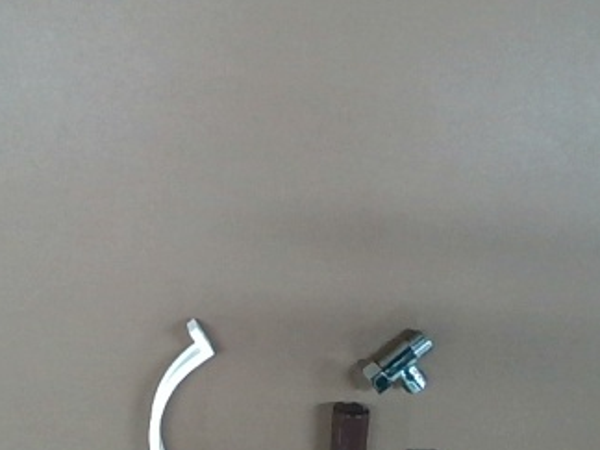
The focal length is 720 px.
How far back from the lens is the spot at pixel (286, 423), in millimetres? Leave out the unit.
588
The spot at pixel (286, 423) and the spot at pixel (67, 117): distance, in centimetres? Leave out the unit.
29.9
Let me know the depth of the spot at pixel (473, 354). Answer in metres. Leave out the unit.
0.606
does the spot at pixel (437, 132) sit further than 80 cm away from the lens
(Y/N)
N.
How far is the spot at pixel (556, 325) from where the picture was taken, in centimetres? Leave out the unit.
61.5
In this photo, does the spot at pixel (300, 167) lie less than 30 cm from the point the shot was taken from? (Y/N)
N.
